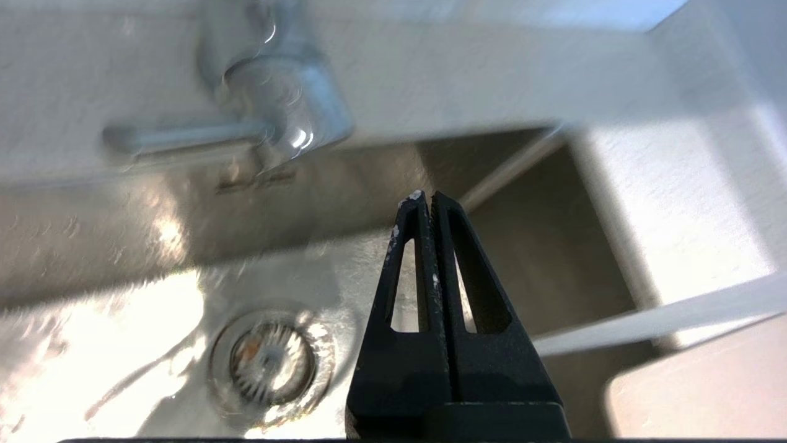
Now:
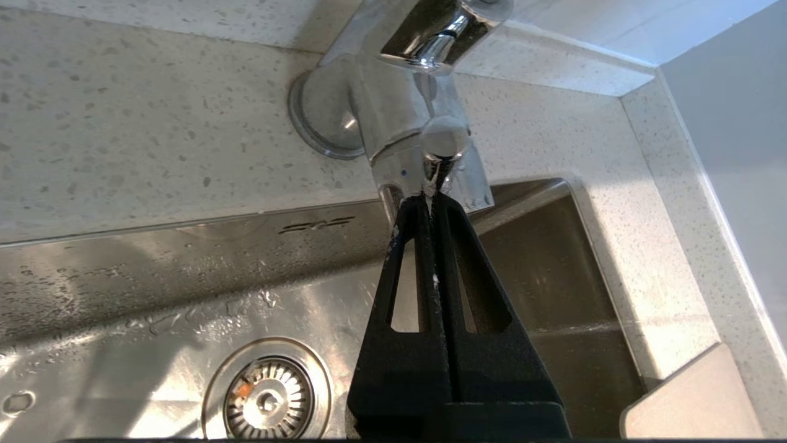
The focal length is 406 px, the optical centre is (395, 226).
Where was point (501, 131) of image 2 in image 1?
[462, 78]
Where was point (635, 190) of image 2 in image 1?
[662, 134]
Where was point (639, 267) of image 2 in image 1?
[657, 221]
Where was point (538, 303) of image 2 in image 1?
[543, 266]
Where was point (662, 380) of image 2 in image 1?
[679, 349]
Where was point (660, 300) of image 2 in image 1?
[687, 259]
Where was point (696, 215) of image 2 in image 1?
[749, 158]
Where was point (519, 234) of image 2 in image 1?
[519, 194]
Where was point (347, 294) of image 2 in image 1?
[349, 263]
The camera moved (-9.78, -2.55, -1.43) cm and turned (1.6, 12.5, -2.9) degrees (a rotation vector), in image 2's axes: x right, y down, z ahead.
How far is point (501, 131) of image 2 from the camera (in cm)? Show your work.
Same point in image 1: (462, 78)
Lens distortion: small
Corrected for the turn = (462, 78) rotated by (-1.6, -12.5, 2.9) degrees = (380, 94)
Disparity in x = 380 - 501 = -121 px
Pixels from centre = 380 - 395 = -15 px
Depth = (focal length * move right - pixels from centre * move ahead) / disparity = (406 * (-9.78) - (-15) * (-1.43)) / (-121) = (-3970.68 - 21.45) / (-121) = -3992.13 / (-121) = 33.0 cm
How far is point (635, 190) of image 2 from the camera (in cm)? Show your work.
Same point in image 1: (662, 134)
Lens distortion: small
Corrected for the turn = (662, 134) rotated by (-1.6, -12.5, 2.9) degrees = (552, 165)
Disparity in x = 552 - 635 = -83 px
Pixels from centre = 552 - 395 = 157 px
Depth = (focal length * move right - pixels from centre * move ahead) / disparity = (406 * (-9.78) - 157 * (-1.43)) / (-83) = (-3970.68 - (-224.51)) / (-83) = -3746.17 / (-83) = 45.1 cm
